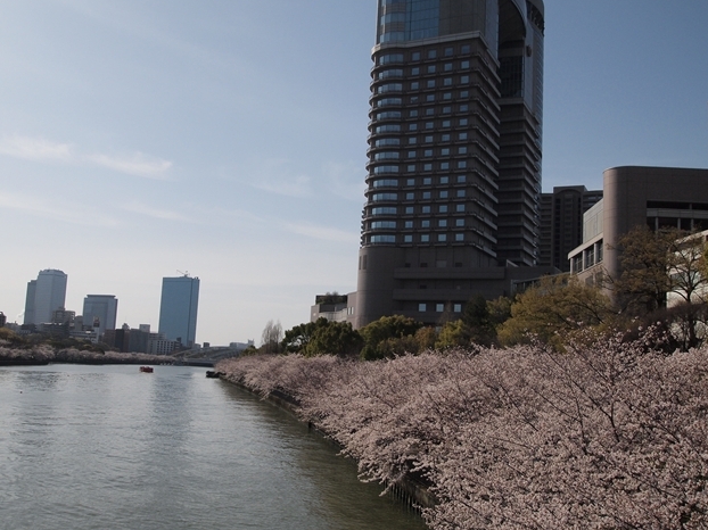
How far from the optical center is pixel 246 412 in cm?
5488

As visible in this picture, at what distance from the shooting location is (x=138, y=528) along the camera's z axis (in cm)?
1794

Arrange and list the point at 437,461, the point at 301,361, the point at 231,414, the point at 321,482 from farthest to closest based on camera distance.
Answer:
1. the point at 301,361
2. the point at 231,414
3. the point at 321,482
4. the point at 437,461

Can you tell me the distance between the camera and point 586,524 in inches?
346

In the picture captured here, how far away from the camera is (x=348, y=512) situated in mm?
21202

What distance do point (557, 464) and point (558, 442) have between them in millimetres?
1513

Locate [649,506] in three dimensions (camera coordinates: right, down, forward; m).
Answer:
(3.44, 2.82, 8.06)

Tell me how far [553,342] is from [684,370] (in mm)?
25501

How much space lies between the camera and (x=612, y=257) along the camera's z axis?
2543 inches

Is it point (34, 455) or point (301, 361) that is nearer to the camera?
point (34, 455)

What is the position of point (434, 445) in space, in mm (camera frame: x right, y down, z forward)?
(2124, 4787, 18229)

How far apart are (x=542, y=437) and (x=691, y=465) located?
375 centimetres

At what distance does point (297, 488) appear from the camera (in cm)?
2426

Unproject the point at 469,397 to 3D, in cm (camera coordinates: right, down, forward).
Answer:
(308, 354, 1837)

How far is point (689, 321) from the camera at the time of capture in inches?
1291

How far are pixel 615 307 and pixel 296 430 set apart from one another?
2233cm

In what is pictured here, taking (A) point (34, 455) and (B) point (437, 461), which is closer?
(B) point (437, 461)

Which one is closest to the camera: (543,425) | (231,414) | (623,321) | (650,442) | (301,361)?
(650,442)

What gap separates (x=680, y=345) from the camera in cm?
2916

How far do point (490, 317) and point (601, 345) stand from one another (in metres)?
53.0

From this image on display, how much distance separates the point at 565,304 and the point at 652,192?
2979cm

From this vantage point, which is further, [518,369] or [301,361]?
[301,361]

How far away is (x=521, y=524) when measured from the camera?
9606mm
